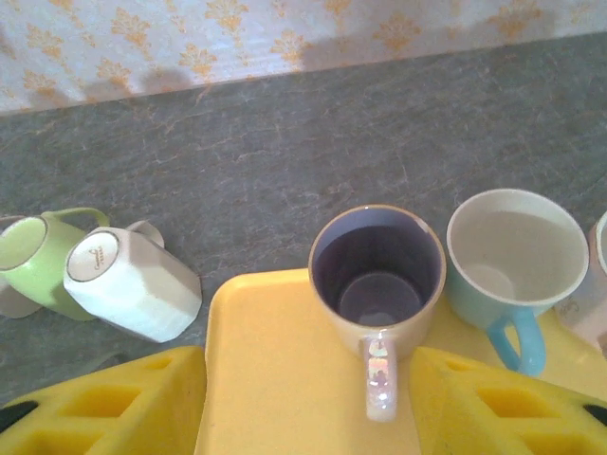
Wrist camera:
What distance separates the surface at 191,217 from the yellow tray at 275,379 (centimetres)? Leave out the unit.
21.5
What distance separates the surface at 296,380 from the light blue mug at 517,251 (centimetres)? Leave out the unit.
21.2
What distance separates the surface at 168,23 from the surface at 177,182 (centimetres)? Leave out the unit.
22.2
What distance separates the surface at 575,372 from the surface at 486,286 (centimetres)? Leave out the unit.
8.6
